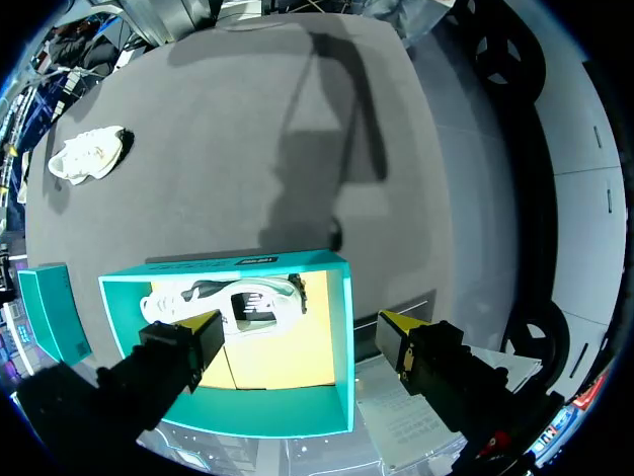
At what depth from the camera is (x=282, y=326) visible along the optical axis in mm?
250

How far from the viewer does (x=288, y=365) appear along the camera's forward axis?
36.4 centimetres

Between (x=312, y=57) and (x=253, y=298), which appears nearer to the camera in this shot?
(x=253, y=298)

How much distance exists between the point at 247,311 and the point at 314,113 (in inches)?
14.27

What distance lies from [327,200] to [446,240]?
26.5cm

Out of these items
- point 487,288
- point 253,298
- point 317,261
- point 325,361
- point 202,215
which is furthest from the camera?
point 487,288

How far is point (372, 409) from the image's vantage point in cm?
21.4

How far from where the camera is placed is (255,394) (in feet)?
1.13

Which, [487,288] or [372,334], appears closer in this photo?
[372,334]

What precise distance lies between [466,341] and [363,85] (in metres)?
0.67

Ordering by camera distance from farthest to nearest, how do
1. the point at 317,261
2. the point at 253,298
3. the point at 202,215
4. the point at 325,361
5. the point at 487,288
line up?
the point at 487,288 → the point at 325,361 → the point at 202,215 → the point at 253,298 → the point at 317,261

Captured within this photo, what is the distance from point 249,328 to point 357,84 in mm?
489

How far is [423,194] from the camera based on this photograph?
15.01 inches

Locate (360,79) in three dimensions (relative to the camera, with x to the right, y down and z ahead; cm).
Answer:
(9.4, -33.3, 35.5)

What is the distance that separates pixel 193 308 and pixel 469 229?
55.9 centimetres

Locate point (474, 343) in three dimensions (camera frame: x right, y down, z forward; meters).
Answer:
(0.451, 0.300, 0.431)

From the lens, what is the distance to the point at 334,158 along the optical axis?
0.36 m

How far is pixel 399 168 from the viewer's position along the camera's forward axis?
373 mm

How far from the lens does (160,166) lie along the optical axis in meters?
0.33

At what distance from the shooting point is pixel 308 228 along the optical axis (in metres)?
0.36

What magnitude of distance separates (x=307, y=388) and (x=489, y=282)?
0.52 metres

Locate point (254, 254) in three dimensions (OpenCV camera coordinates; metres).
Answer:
(-0.106, 0.028, 0.353)

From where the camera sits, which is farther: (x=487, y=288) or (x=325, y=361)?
(x=487, y=288)
